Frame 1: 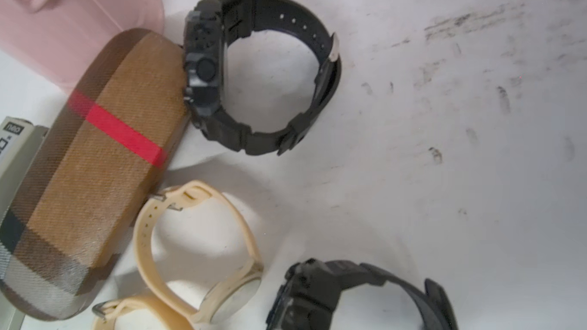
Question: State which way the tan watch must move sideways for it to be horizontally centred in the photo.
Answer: right

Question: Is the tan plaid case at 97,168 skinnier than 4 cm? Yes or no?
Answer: no

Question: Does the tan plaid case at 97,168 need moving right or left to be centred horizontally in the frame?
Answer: right

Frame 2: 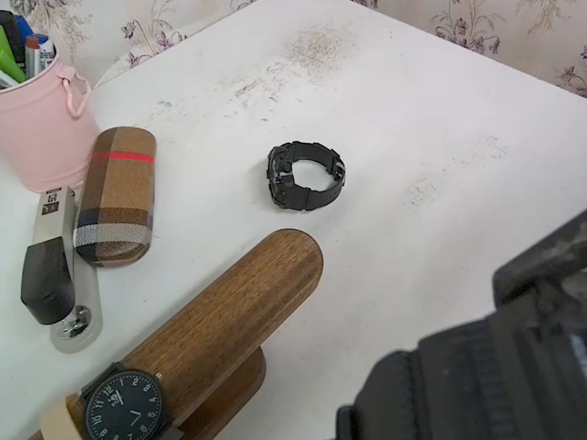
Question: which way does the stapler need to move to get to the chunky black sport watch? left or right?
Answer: right

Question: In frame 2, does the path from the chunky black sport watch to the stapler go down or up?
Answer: down

